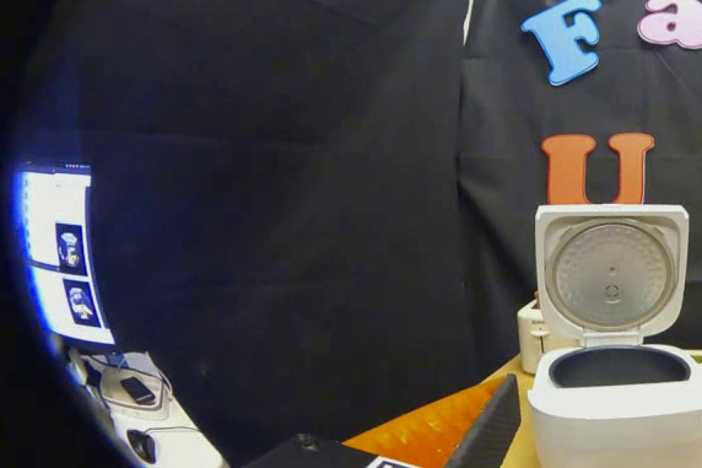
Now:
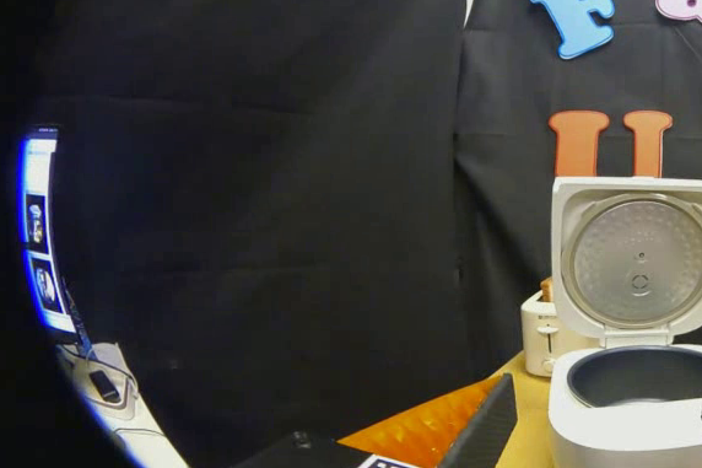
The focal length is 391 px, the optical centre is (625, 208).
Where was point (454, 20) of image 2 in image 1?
[452, 49]
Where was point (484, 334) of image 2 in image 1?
[487, 339]
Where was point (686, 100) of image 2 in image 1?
[667, 121]
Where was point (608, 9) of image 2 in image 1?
[593, 35]
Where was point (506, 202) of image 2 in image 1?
[503, 220]
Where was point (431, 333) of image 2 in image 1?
[438, 339]
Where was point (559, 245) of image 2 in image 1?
[542, 262]
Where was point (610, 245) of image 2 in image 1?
[585, 261]
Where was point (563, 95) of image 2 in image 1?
[554, 119]
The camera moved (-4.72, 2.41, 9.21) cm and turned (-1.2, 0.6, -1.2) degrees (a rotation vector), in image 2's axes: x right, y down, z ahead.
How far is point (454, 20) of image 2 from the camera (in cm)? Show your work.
In image 1: (452, 49)
Lens distortion: too large to triangulate
Depth by eye ≈ 91.4 cm
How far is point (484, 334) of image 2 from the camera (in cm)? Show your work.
In image 1: (487, 339)
Lens distortion: too large to triangulate
Depth by eye ≈ 99.3 cm
